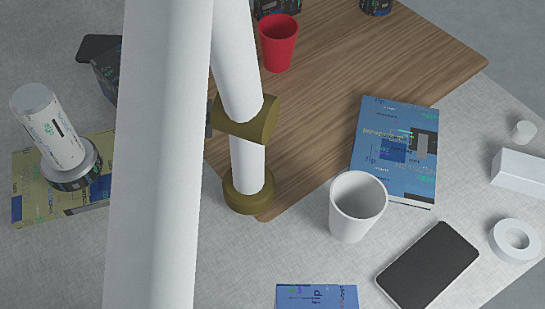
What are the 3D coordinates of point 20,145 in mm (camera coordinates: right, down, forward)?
(-418, -15, 719)

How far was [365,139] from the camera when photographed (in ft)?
2.36

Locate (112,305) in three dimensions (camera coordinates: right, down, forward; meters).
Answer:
(-0.076, 0.072, 0.208)

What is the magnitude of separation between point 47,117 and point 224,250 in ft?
0.96

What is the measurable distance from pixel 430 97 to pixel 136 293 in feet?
2.31

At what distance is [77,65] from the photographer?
0.83 meters

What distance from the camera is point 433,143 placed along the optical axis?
717 mm

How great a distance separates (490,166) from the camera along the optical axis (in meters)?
0.72

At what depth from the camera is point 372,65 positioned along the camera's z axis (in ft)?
2.76

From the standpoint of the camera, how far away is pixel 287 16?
0.79m

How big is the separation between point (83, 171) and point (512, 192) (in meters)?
0.64

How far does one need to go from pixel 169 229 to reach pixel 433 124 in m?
0.62

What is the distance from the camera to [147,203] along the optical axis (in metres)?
0.21

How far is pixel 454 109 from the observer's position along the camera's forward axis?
30.94 inches

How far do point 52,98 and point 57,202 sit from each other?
0.583ft

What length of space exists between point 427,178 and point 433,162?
1.25 inches

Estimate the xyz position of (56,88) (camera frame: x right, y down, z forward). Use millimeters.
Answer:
(-392, -119, 793)

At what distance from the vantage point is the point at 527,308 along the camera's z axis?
4.572 ft
